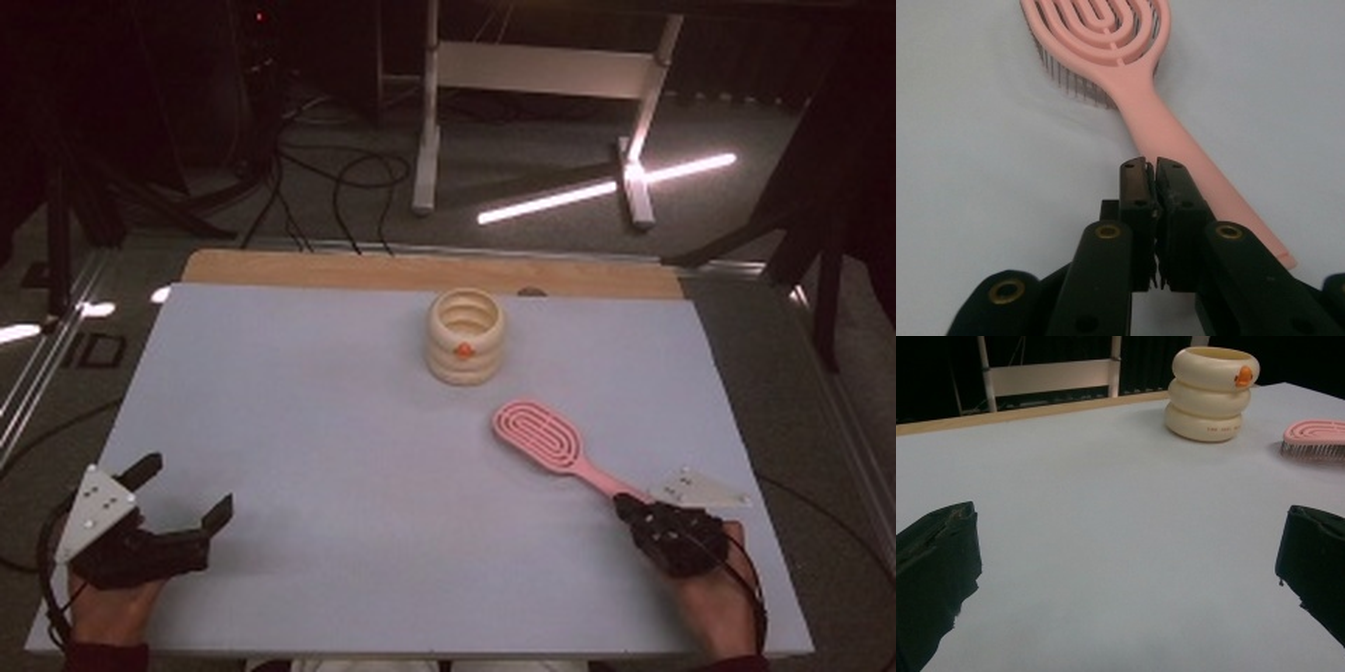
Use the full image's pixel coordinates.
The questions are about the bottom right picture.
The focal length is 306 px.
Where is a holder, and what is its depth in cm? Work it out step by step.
Pixel: (1212, 392)
Edges: (1168, 387), (1249, 400)
Span in pixels = sqrt((1249 - 1168)^2 + (400 - 387)^2) = 82 px
Physical span ≈ 9.8 cm
Depth = focal length * physical span / span in pixels = 306 * 9.8 / 82 = 36.6 cm
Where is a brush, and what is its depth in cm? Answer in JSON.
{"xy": [1336, 441], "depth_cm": 34.6}
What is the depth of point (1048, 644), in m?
0.172
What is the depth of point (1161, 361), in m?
2.252
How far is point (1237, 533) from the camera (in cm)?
25.4
